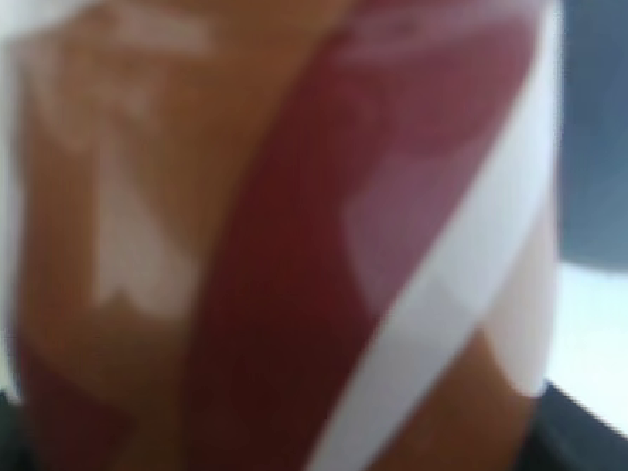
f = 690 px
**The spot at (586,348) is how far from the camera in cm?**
16.2

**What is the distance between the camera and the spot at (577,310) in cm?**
17.1

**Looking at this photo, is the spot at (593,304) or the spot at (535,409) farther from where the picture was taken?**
spot at (593,304)

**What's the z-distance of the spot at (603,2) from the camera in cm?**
14.1

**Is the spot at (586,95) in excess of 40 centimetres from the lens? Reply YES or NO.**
NO

